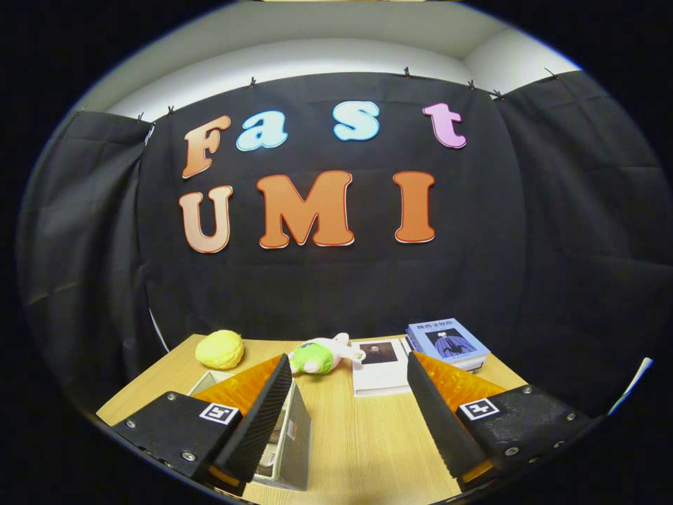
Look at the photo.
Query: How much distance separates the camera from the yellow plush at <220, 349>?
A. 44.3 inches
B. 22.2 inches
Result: B. 22.2 inches
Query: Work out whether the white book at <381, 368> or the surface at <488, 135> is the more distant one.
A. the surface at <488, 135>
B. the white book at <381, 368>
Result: A. the surface at <488, 135>
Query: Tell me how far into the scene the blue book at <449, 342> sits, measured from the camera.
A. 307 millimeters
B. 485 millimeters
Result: B. 485 millimeters
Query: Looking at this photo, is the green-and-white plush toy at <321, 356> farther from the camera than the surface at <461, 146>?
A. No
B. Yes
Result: A. No
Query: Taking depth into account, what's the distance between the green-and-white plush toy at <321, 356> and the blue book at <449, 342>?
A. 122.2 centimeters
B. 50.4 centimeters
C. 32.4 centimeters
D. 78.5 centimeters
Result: C. 32.4 centimeters
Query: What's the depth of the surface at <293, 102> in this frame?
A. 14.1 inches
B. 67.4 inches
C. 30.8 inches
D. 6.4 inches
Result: C. 30.8 inches
